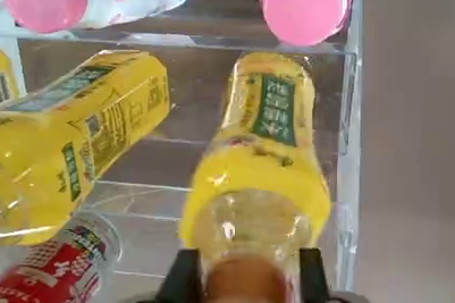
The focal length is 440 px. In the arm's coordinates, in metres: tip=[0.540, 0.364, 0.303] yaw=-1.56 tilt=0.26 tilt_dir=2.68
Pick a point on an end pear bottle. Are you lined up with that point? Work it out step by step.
End pear bottle: pixel (259, 168)
Where the gripper would land: (253, 267)
Offset right in the image ≈ -0.003 m
Offset up in the image ≈ 0.023 m
Image right, in the arm's axes = (cos(yaw), sin(yaw)) = (cos(-1.56), sin(-1.56)) = (0.011, -1.000)
Image up, in the arm's axes = (-sin(yaw), cos(yaw)) = (1.000, 0.011)
Move = offset right * image right + offset up * image up = -0.003 * (0.011, -1.000) + 0.023 * (1.000, 0.011) = (0.023, 0.003) m
Goal = tip + move = (0.540, 0.364) + (0.023, 0.003) = (0.563, 0.367) m
Distance to move = sqrt(0.023^2 + 0.003^2) = 0.023 m
Lined up (within 0.02 m)? 0.023 >= 0.02, so no
